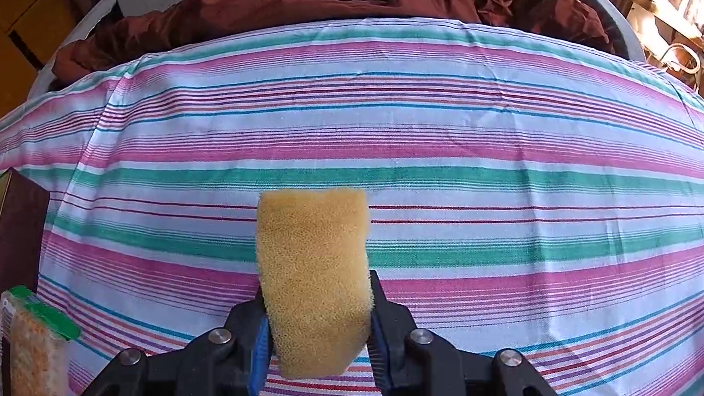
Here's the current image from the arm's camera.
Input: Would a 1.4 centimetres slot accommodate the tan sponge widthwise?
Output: No
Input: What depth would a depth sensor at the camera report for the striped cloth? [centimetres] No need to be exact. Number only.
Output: 15
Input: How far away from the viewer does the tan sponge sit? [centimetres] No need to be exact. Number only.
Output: 9
